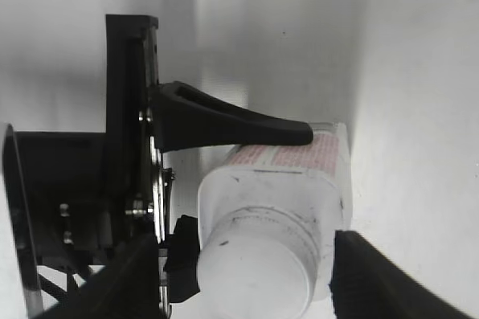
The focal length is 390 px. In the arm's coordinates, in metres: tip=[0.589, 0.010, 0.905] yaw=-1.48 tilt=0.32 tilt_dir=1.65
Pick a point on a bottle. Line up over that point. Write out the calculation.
Bottle: pixel (274, 206)
Spot straight below the gripper: (247, 258)
Error right in the image ≈ 0.003 m
Error up in the image ≈ 0.008 m
Image right, in the arm's axes = (cos(yaw), sin(yaw)) = (cos(-1.48), sin(-1.48)) = (0.091, -0.996)
Image up, in the arm's axes = (-sin(yaw), cos(yaw)) = (0.996, 0.091)
Move = error right × image right + error up × image up = 0.003 × (0.091, -0.996) + 0.008 × (0.996, 0.091) = (0.008, -0.002) m
New position = tip + move = (0.589, 0.010) + (0.008, -0.002) = (0.597, 0.008) m
Length of the move = √(0.008² + (-0.002)²) = 0.008 m
Already lined up (within 0.02 m)? 0.008 < 0.02, so yes
